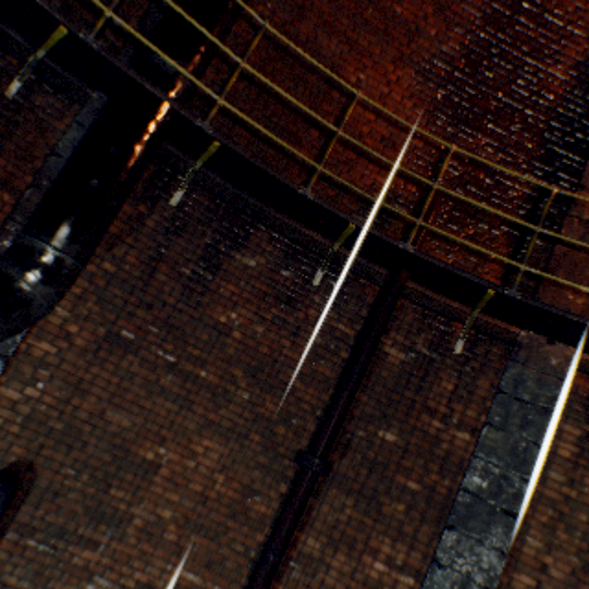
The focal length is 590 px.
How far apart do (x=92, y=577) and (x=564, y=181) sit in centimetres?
692

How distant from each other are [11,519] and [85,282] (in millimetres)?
2422

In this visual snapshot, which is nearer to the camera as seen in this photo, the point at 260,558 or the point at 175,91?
the point at 175,91

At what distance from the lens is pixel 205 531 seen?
20.9 feet

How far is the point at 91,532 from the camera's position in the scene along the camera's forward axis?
6151mm

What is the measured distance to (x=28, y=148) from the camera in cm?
603

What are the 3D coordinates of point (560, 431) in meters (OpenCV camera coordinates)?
(2.98, 1.53, 6.41)

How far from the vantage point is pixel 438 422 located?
6680mm

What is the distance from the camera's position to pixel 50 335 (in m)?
6.15

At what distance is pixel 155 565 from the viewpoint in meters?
6.24

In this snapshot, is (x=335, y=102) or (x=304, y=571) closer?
(x=304, y=571)

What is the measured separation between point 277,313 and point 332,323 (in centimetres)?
66

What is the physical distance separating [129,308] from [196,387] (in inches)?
44.1

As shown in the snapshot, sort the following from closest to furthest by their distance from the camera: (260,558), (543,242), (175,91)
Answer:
(175,91)
(260,558)
(543,242)

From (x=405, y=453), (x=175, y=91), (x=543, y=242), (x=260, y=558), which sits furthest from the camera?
(x=543, y=242)

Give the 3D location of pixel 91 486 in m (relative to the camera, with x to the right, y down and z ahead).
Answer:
(-2.06, 1.97, 6.20)

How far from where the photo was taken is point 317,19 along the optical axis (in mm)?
7084

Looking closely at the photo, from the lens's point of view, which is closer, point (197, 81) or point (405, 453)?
point (197, 81)

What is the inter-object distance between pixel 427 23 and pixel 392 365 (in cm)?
425

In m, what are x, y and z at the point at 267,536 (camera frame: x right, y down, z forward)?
(-0.27, 2.62, 6.42)

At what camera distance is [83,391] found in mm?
6243

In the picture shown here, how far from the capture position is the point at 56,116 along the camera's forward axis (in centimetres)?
614

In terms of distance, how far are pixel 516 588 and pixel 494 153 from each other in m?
4.99
